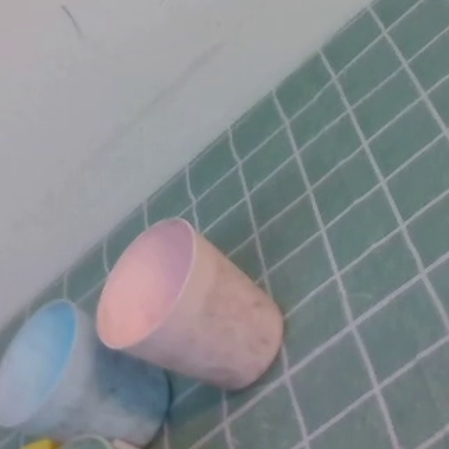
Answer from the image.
Operator: Reading this photo left to right like a line of text, which comes first, the pink cup at (186,306) or the light blue cup at (71,377)?
Robot: The light blue cup
Operator: If image x increased to the left instead, would the x of the pink cup at (186,306) minus the x of the light blue cup at (71,377) be negative or positive?
Robot: Negative
